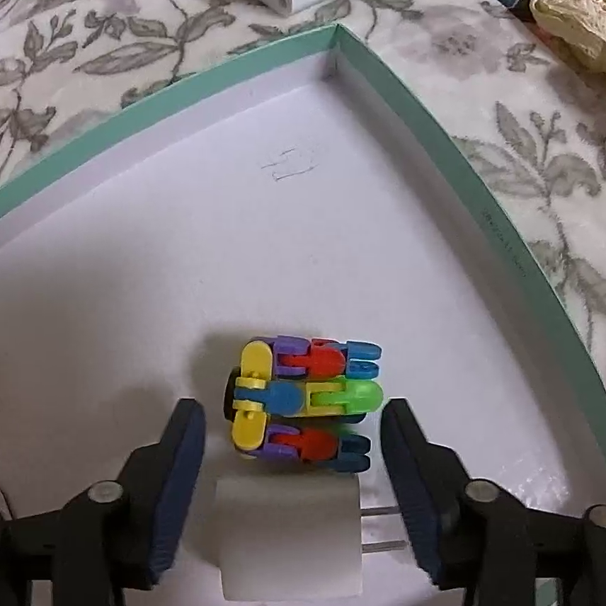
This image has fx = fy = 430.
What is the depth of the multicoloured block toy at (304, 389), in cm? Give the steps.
Actual size: about 3.5 cm
Endpoints: (293, 461), (313, 339)
Apparent size = sqrt((313 - 293)^2 + (461 - 339)^2) = 124 px
Depth = focal length * actual size / apparent size = 430 * 3.5 / 124 = 12.1 cm
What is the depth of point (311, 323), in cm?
15.6
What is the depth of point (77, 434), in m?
0.151
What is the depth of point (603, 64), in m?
0.172
